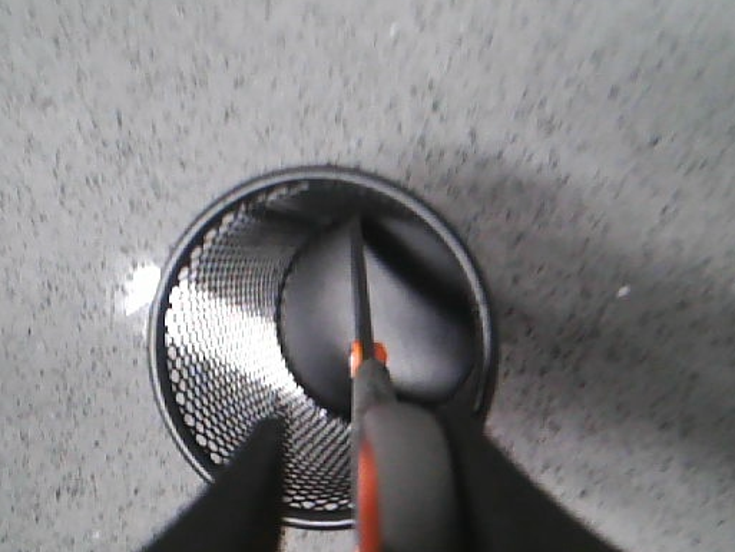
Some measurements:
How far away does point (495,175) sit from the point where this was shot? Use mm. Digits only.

259

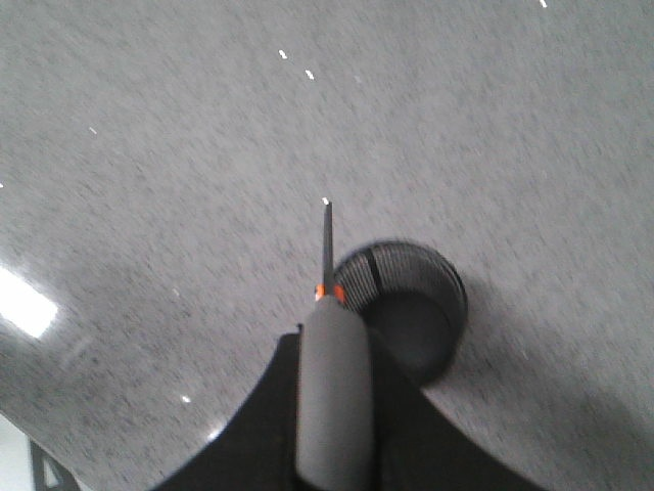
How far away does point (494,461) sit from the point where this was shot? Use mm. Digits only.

66

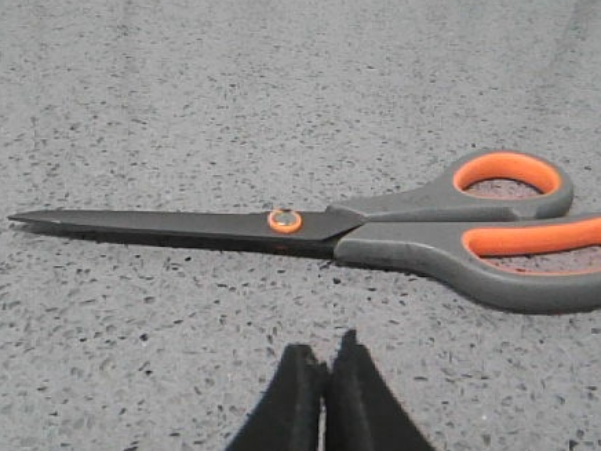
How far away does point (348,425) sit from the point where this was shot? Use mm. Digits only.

89

